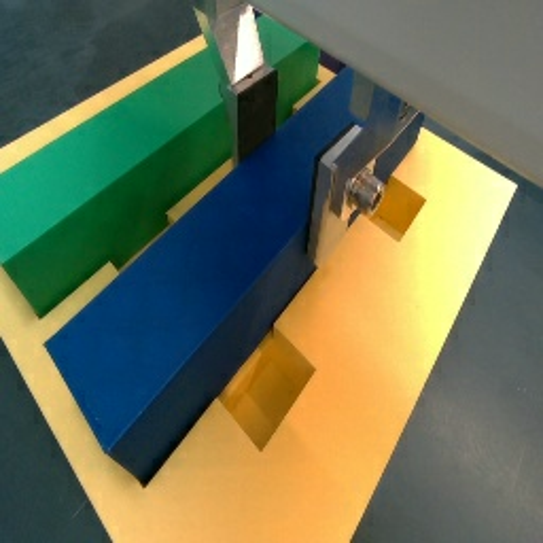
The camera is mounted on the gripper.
Query: What depth would a depth sensor at the camera report for the spot at (22, 219) in cm? Roughly is fine.
Result: 13 cm
Query: What depth would a depth sensor at the camera report for the spot at (484, 486) in cm? Roughly is fine.
Result: 16 cm
Query: What depth would a depth sensor at the camera report for the spot at (302, 149) in cm? Roughly is fine.
Result: 15 cm
